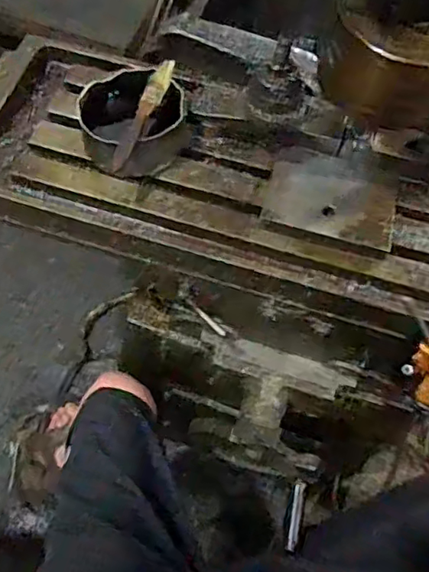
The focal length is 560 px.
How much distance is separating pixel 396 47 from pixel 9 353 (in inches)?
46.67

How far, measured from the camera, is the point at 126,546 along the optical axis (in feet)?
1.981

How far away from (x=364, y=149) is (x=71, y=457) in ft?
1.601

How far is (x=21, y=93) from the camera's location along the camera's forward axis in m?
0.649

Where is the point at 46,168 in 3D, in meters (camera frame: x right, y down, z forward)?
(-0.186, -0.130, 0.602)

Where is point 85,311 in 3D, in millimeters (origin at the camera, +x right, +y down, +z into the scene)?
(-343, 66, 1466)

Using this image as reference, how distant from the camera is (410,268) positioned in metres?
0.571

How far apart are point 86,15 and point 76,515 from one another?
4.497 ft

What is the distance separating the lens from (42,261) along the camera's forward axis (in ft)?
5.003

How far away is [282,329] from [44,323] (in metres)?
0.893

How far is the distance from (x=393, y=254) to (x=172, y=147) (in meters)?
0.260

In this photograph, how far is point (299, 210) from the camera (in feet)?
1.861

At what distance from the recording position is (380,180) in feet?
2.001

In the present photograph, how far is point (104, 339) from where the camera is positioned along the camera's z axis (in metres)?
1.404

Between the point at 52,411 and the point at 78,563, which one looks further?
the point at 52,411

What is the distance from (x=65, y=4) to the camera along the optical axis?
4.903 feet

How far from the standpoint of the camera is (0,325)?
1.420 meters

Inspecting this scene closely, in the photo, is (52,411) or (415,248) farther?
(52,411)

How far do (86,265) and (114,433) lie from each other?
2.844 feet

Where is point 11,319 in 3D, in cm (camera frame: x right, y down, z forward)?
(-53.0, 8.5, 143.3)

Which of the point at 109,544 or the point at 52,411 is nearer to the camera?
the point at 109,544
